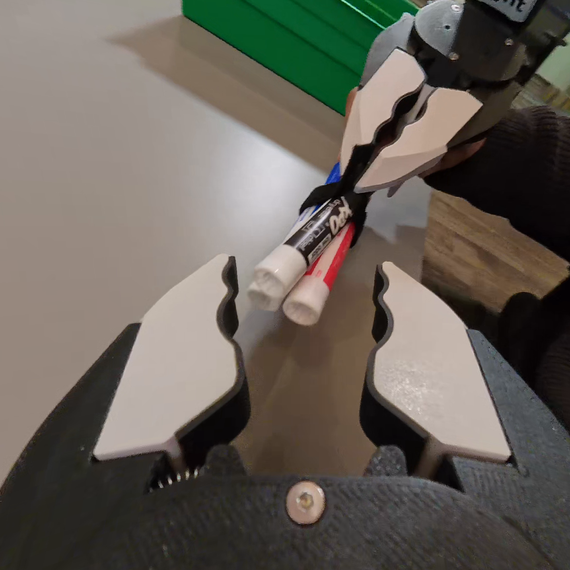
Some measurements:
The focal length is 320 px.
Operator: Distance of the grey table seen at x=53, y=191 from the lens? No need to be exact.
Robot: Roughly 215 millimeters
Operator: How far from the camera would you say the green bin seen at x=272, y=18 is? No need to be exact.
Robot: Roughly 361 millimeters
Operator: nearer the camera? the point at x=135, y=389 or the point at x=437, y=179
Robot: The point at x=135, y=389
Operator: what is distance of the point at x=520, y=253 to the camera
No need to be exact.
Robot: Roughly 1821 millimeters
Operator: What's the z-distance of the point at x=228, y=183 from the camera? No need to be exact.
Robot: Roughly 273 millimeters
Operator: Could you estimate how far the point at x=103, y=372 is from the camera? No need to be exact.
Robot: Roughly 80 millimeters
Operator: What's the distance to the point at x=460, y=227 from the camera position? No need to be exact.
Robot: Roughly 1739 millimeters
